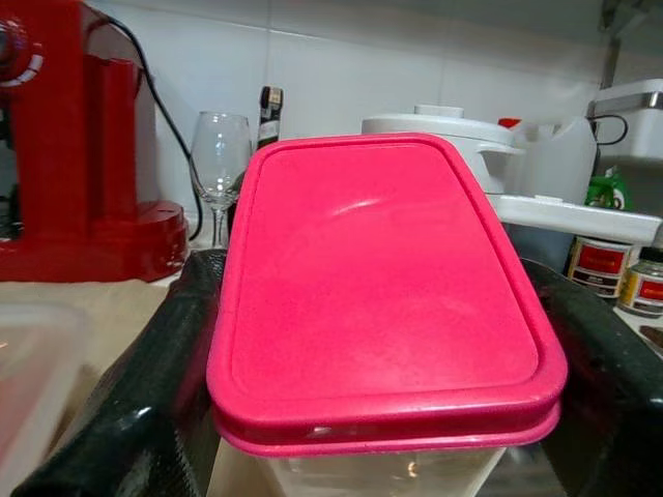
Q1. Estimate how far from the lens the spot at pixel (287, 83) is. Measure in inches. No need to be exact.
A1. 25

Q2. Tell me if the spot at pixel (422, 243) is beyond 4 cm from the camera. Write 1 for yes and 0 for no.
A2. 1

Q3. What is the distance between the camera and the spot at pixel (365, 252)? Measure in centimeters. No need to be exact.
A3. 8

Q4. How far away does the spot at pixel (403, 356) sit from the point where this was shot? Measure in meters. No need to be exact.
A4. 0.07

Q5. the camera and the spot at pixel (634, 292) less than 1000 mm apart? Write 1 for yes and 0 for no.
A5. 1

